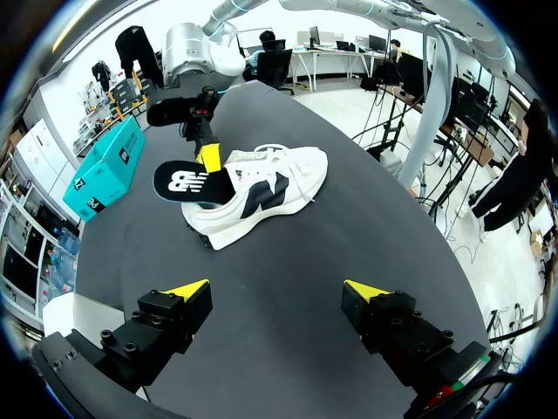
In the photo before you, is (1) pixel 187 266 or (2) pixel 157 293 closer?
(2) pixel 157 293

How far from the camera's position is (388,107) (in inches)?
83.07

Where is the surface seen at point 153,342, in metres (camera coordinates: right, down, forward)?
(-0.042, 0.043, 0.040)

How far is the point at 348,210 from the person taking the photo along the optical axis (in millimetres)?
327

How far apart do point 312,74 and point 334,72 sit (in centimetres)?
72.2

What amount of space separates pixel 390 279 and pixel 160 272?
414 mm

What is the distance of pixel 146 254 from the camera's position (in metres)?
0.32

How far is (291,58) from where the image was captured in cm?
243.4

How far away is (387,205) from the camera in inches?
12.69

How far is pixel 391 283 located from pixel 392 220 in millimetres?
122

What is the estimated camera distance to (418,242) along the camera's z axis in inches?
10.60

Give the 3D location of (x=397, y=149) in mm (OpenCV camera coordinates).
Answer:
(1214, -653, 1502)

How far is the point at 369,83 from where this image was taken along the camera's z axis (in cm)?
248.6

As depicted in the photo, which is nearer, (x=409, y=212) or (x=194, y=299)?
(x=194, y=299)

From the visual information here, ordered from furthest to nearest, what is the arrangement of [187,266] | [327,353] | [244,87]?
[244,87] → [187,266] → [327,353]

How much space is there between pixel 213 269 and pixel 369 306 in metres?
0.27

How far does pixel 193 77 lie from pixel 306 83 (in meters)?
3.46

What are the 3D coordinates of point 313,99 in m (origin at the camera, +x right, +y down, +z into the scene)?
(0.537, -1.707, 2.343)

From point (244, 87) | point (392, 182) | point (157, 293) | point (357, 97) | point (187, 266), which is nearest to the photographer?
point (157, 293)

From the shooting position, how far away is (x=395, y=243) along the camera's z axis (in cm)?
27.8

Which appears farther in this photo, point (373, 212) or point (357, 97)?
point (357, 97)

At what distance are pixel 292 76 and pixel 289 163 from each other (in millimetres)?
3518

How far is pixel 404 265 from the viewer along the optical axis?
0.827ft
